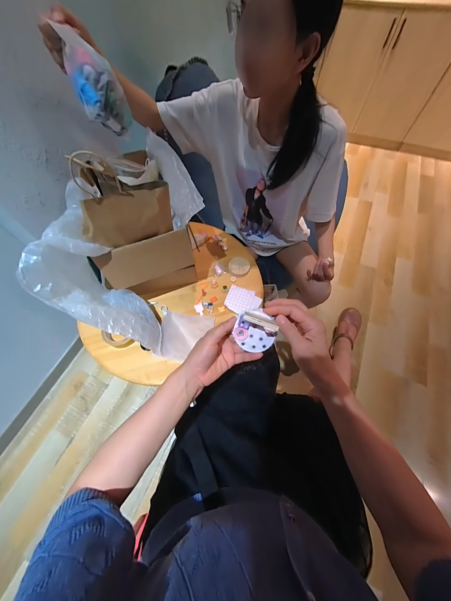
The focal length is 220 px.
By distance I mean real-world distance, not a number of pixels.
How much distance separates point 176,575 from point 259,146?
0.835 metres

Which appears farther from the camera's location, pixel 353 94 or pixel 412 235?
pixel 353 94

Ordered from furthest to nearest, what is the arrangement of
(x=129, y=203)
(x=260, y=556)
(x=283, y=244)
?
(x=283, y=244), (x=129, y=203), (x=260, y=556)

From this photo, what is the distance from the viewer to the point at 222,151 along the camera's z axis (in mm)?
692

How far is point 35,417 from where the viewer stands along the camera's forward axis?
3.252ft

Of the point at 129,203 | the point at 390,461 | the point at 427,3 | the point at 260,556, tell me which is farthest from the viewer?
the point at 427,3

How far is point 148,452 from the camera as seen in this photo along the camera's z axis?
324 mm

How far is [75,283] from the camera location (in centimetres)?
49.9

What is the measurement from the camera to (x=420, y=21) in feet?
3.860

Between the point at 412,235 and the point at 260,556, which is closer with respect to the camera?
the point at 260,556

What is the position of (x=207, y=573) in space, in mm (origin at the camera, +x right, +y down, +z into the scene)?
(-17, 255, 203)

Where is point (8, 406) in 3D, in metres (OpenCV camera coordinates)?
(-0.826, 0.402, 0.825)

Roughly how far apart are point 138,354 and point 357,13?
7.093 ft

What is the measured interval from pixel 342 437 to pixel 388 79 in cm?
211.0

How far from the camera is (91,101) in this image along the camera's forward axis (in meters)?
0.362

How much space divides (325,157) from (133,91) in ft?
1.728

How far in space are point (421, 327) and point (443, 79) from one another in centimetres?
153.0

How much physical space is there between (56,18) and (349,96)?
1912 millimetres

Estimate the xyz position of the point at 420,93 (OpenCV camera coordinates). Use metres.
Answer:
(1.239, -1.316, 1.376)

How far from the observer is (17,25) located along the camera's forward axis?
461mm

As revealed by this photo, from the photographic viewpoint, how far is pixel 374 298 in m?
1.184

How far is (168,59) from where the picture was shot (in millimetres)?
893

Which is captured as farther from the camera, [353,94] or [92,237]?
[353,94]
